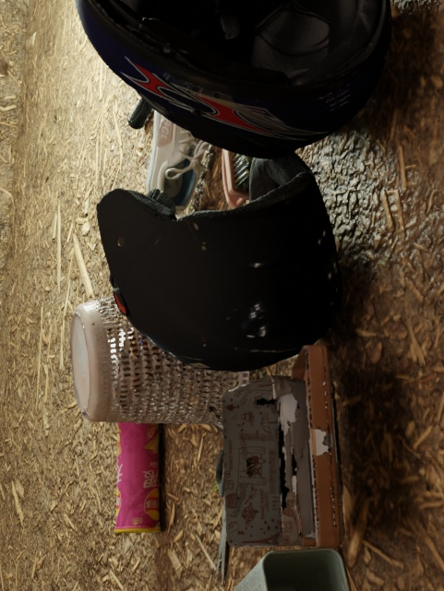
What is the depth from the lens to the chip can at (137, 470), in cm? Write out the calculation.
Edges: (137, 423), (137, 532)
Physical size parallel to the image plane: about 17.3 cm
Size in pixels = 532 - 423 = 109 px
Focal length: about 850 px
Distance = focal length * physical size / size in pixels = 850 * 17.3 / 109 = 134.9 cm
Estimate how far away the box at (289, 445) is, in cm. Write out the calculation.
Edges: (308, 345), (308, 547)
Physical size parallel to the image plane: about 20.2 cm
Size in pixels = 547 - 345 = 202 px
Distance = focal length * physical size / size in pixels = 850 * 20.2 / 202 = 85.0 cm
